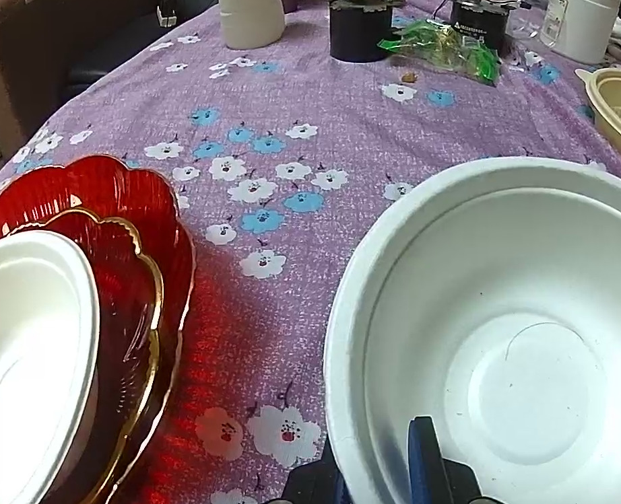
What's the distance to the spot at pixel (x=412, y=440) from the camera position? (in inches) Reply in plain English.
The camera is separated from the spot at pixel (x=412, y=440) by 3.9 inches.

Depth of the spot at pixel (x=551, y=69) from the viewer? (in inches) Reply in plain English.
The spot at pixel (x=551, y=69) appears at a camera distance of 12.7 inches.

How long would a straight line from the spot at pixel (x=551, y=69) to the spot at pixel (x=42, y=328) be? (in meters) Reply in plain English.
The direct distance between the spot at pixel (x=551, y=69) and the spot at pixel (x=42, y=328) works out to 0.438 meters.

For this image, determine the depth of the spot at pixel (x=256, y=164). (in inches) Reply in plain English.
Looking through the camera, the spot at pixel (x=256, y=164) is about 10.3 inches away.

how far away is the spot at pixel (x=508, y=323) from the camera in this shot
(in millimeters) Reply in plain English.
The spot at pixel (x=508, y=323) has a depth from the camera of 150 millimeters.

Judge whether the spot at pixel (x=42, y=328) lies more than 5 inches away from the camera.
Yes.

